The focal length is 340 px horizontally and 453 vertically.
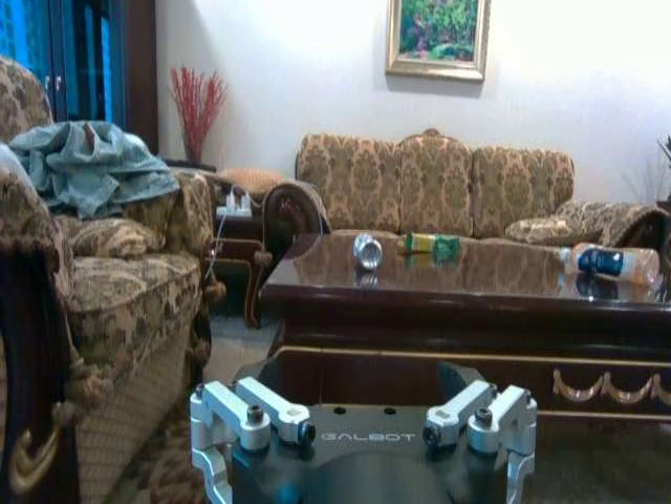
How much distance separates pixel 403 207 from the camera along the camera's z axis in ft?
8.142

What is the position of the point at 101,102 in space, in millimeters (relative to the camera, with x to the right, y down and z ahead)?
(-1697, -803, 2397)

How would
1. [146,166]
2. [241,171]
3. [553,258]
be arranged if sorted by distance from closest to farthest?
[553,258] → [146,166] → [241,171]

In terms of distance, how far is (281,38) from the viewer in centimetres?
269.3

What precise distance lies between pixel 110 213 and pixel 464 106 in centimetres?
256.1

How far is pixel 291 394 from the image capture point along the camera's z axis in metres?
0.729

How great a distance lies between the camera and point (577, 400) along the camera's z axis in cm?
74.0

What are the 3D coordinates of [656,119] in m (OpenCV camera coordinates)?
(2.631, -0.833, 2.813)

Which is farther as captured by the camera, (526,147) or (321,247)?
(526,147)

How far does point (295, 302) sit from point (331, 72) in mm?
2363

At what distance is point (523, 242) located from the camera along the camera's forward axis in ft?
6.943

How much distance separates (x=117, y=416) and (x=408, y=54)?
2.654 m

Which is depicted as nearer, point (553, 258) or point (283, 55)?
point (553, 258)

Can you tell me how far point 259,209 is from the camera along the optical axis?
2.049m

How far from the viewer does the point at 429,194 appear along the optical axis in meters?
2.491

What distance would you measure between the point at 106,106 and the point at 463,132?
2.702 metres

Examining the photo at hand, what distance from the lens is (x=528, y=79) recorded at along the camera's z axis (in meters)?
2.765

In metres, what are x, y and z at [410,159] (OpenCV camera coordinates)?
(0.522, -0.527, 2.529)

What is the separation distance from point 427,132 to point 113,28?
7.458ft

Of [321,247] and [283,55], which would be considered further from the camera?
[283,55]

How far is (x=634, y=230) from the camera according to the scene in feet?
6.268

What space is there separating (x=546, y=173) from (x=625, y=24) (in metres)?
1.245

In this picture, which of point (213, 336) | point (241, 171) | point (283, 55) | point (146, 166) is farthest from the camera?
point (283, 55)
